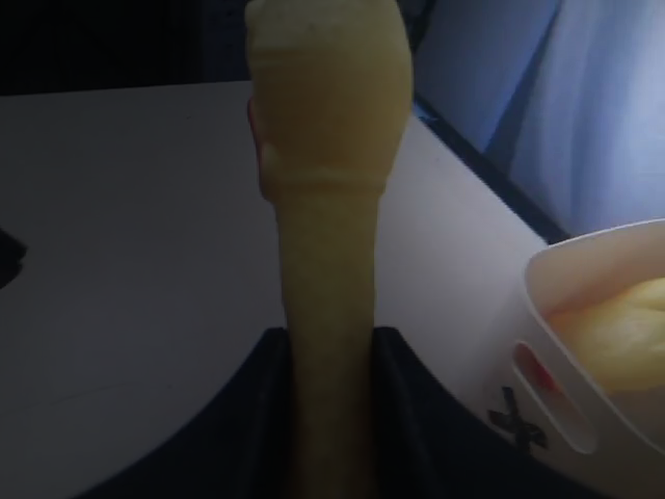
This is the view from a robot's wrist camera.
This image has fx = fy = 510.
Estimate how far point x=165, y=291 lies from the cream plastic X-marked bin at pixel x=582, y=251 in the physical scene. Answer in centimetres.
About 36.1 centimeters

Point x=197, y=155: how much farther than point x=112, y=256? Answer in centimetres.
About 14.2 centimeters

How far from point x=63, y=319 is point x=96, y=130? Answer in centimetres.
About 28.6 centimeters

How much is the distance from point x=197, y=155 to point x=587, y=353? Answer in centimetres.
About 47.1 centimeters

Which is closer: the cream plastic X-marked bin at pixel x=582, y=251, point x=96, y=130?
The cream plastic X-marked bin at pixel x=582, y=251

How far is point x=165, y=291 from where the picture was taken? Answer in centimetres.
About 47.4 centimeters

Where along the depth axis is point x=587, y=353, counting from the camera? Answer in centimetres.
About 43.2 centimeters

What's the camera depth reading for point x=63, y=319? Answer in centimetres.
About 43.3 centimeters

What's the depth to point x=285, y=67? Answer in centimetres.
About 9.8 centimeters

